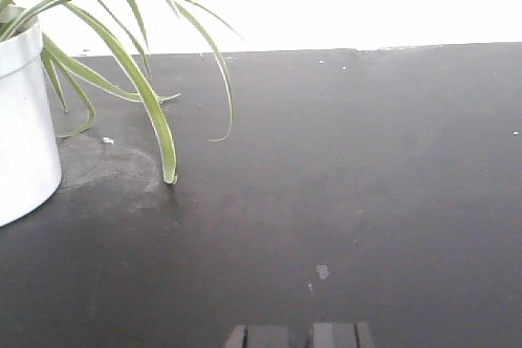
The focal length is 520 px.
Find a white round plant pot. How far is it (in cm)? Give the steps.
Position in the image: (19, 175)
Edge pixels: (18, 35), (18, 217)
Size in pixels = 217 - 35 = 182 px
True size: about 13.5 cm
Depth = focal length * true size / size in pixels = 520 * 13.5 / 182 = 38.6 cm
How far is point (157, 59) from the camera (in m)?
0.722
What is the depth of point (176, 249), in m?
0.368
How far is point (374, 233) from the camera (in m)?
0.376
